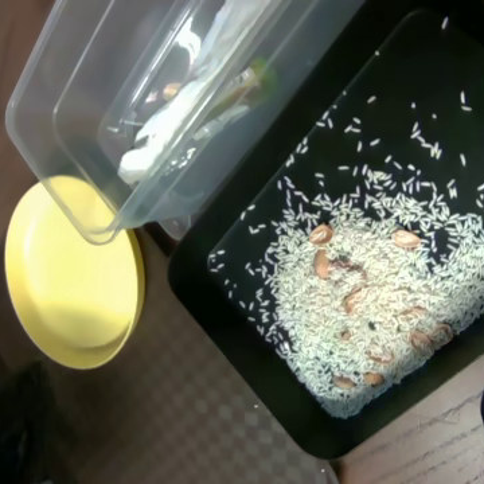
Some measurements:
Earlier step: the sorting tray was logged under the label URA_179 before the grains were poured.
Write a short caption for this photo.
A black tray of white grains and brown nut-like pieces sits beside a clear container and a yellow dish.
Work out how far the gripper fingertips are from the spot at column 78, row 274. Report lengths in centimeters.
38.4 cm from the fingertips.
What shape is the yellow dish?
It is round, looking like an oval from this angle.
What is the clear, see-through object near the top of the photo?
It is a clear plastic container with a few things inside it.
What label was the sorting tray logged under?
URA_179
